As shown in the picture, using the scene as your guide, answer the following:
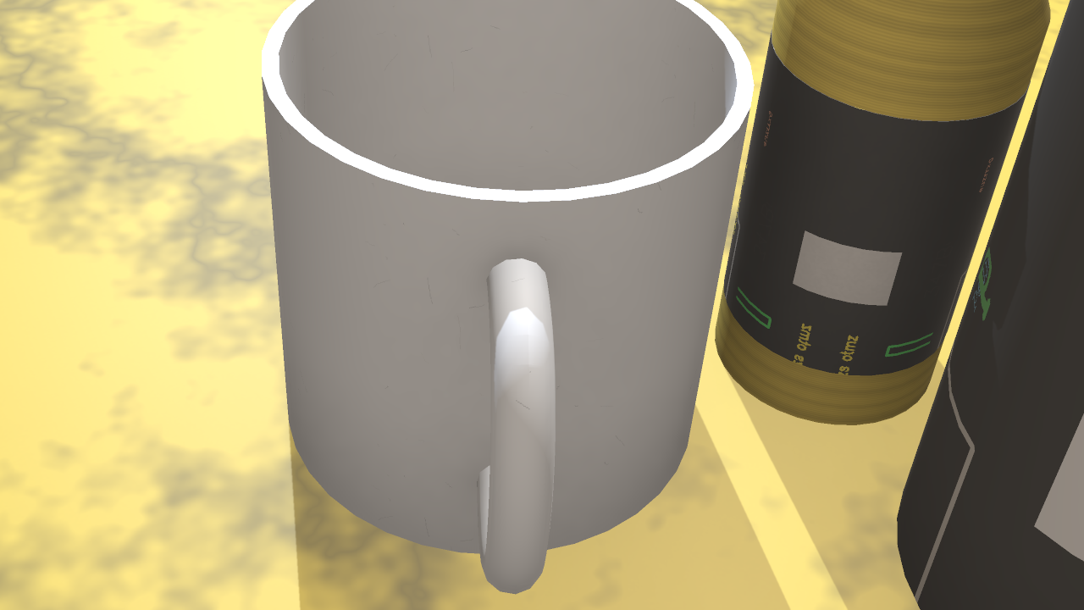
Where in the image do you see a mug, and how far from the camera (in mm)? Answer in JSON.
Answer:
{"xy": [451, 251], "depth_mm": 223}

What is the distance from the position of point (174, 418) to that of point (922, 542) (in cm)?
15.4

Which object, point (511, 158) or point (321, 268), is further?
point (511, 158)

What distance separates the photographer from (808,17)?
0.836ft

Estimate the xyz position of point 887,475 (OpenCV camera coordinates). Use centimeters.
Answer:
(7.3, 3.6, 29.3)

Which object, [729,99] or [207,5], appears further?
[207,5]

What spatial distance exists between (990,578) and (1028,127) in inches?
3.02

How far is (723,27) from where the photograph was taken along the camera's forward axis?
0.263 meters

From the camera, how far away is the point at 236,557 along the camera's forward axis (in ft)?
0.872

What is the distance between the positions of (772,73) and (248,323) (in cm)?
13.1

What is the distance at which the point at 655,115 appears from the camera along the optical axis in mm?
288

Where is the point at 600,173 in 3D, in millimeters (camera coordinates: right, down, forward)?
(13, -29, 307)

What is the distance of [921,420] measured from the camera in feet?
1.007

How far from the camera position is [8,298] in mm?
319

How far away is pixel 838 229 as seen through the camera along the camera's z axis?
0.272 m

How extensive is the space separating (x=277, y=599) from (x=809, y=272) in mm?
123

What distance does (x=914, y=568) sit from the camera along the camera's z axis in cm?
26.0

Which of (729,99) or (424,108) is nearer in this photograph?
(729,99)
